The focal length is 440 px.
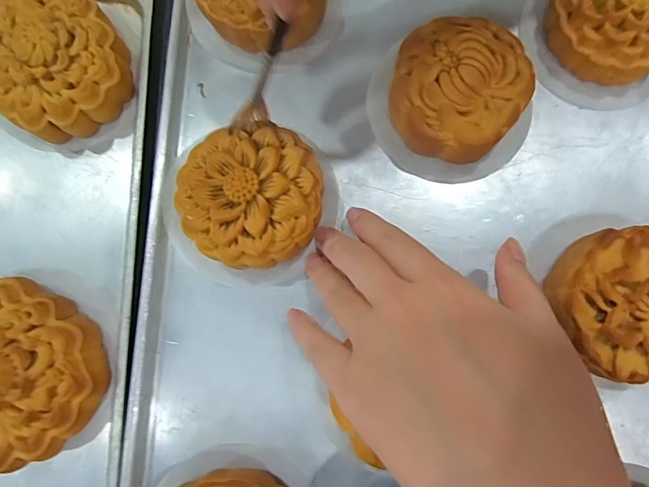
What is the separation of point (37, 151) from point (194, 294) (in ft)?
0.417

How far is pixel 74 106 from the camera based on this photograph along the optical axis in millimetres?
246

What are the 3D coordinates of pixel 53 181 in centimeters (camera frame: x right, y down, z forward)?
(-15.5, -3.6, 26.5)

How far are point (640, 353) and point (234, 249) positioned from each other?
20.1cm

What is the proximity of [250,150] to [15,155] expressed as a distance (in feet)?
0.483

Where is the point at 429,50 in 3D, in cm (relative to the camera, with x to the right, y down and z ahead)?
(5.7, -10.3, 23.2)

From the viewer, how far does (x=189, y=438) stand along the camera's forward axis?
0.233 m

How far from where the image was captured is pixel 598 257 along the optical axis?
0.208 m

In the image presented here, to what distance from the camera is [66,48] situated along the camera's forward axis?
246 mm

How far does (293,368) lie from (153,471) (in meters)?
0.087

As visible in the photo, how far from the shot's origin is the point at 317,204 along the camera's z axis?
0.226 m

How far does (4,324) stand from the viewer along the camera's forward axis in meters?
0.222

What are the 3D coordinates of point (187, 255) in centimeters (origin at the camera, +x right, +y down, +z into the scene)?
(-7.6, 0.6, 25.3)

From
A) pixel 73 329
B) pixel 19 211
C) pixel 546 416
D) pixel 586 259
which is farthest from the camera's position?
pixel 19 211

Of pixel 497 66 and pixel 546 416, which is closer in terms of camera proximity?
pixel 546 416

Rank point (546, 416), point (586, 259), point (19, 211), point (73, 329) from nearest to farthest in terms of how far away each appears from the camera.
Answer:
point (546, 416) → point (586, 259) → point (73, 329) → point (19, 211)

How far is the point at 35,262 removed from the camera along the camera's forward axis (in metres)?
0.259

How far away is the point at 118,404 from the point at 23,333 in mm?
57

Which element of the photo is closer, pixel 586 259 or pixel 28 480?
pixel 586 259

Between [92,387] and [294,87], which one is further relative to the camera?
[294,87]

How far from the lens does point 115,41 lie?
0.840ft

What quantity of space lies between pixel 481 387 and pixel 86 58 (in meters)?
0.254

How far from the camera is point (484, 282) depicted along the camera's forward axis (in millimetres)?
241
